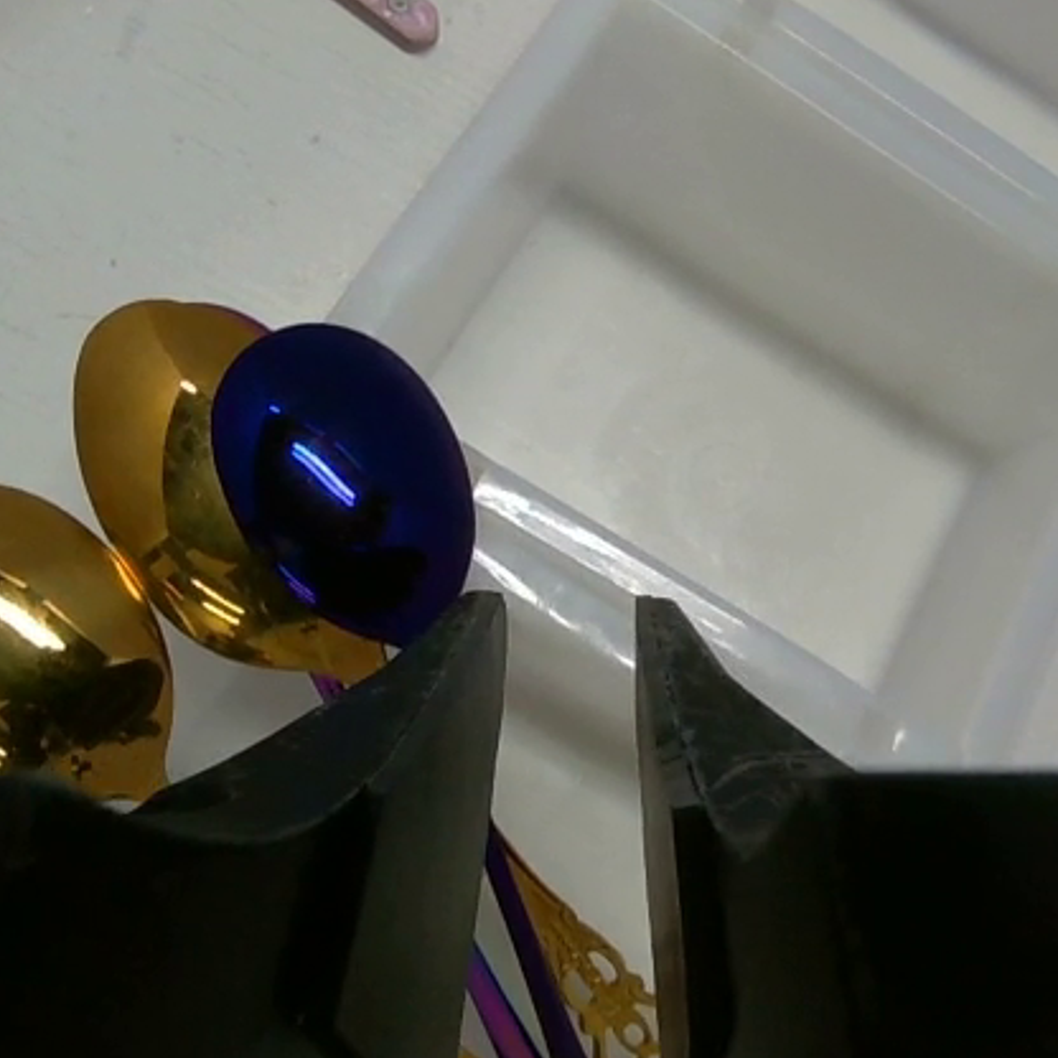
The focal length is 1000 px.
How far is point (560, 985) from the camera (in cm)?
21.0
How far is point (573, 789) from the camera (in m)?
0.246
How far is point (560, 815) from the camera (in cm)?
24.4
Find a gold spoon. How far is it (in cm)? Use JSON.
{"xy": [153, 357], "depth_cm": 16.0}
